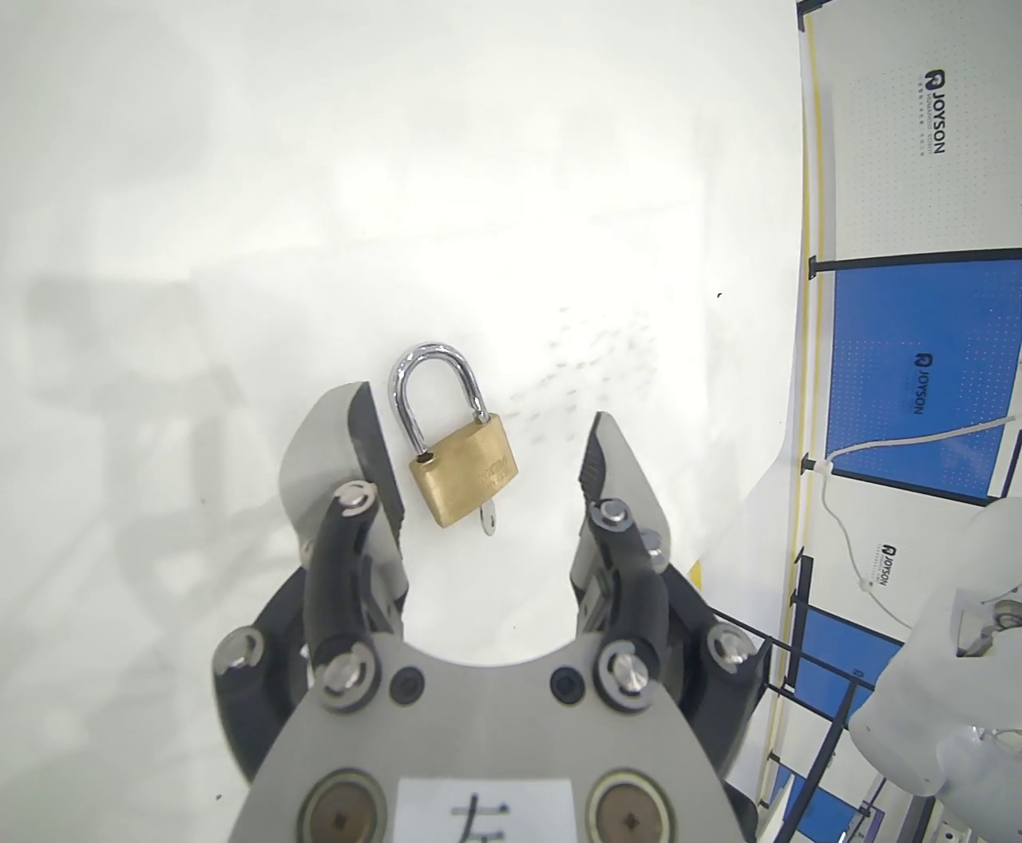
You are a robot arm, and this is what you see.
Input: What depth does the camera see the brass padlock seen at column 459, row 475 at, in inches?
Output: I'd say 6.6 inches.
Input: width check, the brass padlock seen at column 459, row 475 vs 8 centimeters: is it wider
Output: No
